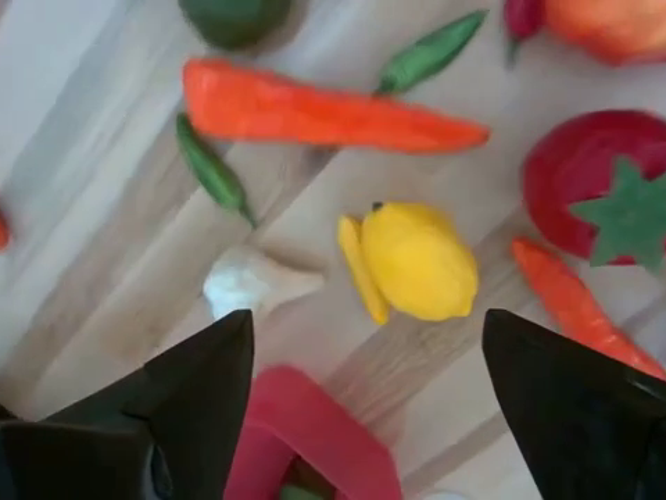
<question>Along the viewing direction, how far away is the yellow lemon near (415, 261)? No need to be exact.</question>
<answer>Approx. 21 centimetres.</answer>
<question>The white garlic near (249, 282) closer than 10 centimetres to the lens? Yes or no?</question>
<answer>No.</answer>
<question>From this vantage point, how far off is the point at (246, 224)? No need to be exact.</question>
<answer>Approx. 25 centimetres.</answer>
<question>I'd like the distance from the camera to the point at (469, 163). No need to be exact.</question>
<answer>Approx. 23 centimetres.</answer>
